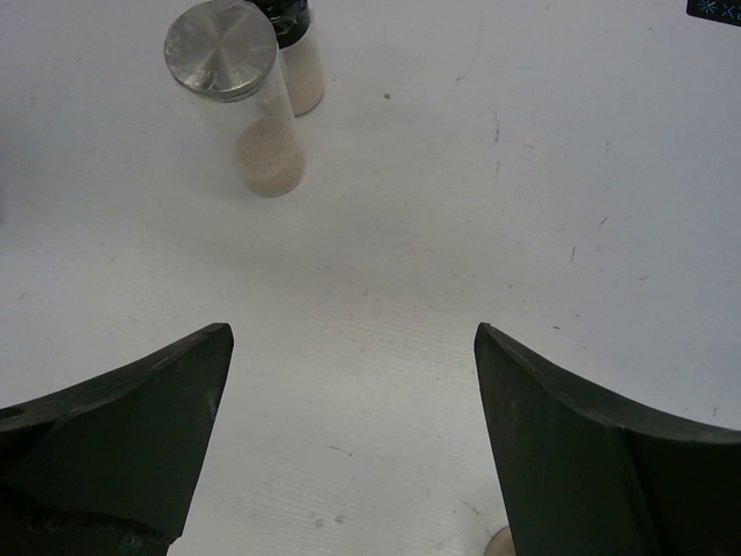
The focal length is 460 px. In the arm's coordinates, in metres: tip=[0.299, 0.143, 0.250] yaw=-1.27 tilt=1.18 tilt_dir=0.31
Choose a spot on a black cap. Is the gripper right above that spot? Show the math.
Black cap: at (290, 16)
Spot straight below the gripper: (367, 387)
Error right in the picture ≈ -0.059 m
Error up in the picture ≈ 0.259 m
Picture right, in the arm's axes = (cos(yaw), sin(yaw)) = (cos(-1.27), sin(-1.27)) = (0.296, -0.955)
Picture up, in the arm's axes = (-sin(yaw), cos(yaw)) = (0.955, 0.296)
Move = error right × picture right + error up × picture up = -0.059 × (0.296, -0.955) + 0.259 × (0.955, 0.296) = (0.230, 0.133) m
New position = tip + move = (0.299, 0.143) + (0.230, 0.133) = (0.529, 0.276) m
Length of the move = √(0.230² + 0.133²) = 0.266 m
Lined up (within 0.02 m)? 0.266 ≥ 0.02, so no
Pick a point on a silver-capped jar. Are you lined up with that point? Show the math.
Silver-capped jar: at (220, 46)
Spot straight below the gripper: (367, 387)
Error right in the picture ≈ -0.089 m
Error up in the picture ≈ 0.190 m
Picture right, in the arm's axes = (cos(yaw), sin(yaw)) = (cos(-1.27), sin(-1.27)) = (0.296, -0.955)
Picture up, in the arm's axes = (-sin(yaw), cos(yaw)) = (0.955, 0.296)
Move = error right × picture right + error up × picture up = -0.089 × (0.296, -0.955) + 0.190 × (0.955, 0.296) = (0.155, 0.141) m
New position = tip + move = (0.299, 0.143) + (0.155, 0.141) = (0.454, 0.284) m
Length of the move = √(0.155² + 0.141²) = 0.210 m
Lined up (within 0.02 m)? 0.210 ≥ 0.02, so no
